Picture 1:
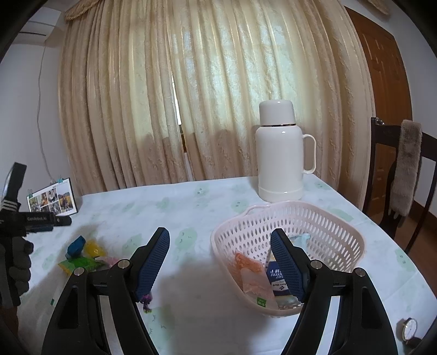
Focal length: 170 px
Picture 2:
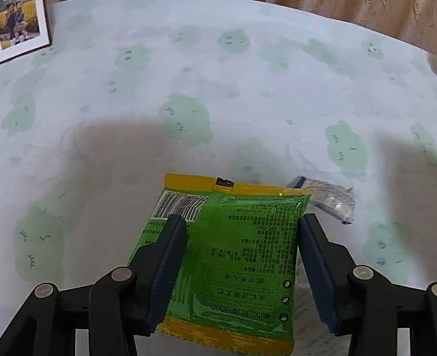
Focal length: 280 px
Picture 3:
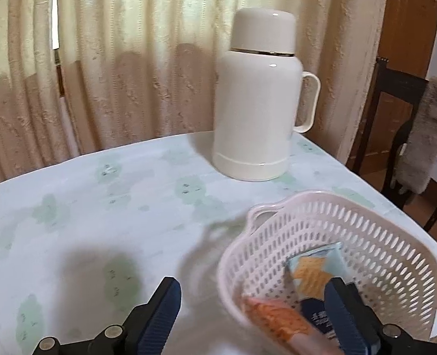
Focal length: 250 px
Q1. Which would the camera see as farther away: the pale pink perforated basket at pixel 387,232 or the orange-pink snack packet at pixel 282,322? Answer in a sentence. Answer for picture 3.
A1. From the camera's viewpoint, the farther of the pale pink perforated basket at pixel 387,232 and the orange-pink snack packet at pixel 282,322 is the pale pink perforated basket.

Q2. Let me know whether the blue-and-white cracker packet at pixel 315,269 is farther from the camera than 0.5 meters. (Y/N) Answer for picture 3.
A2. N.

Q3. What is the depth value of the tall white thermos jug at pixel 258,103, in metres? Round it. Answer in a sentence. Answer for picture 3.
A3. The distance from the camera to the tall white thermos jug at pixel 258,103 is 0.31 meters.

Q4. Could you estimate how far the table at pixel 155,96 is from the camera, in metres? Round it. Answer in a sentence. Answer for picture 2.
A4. The camera sees the table at pixel 155,96 at a depth of 0.26 meters.

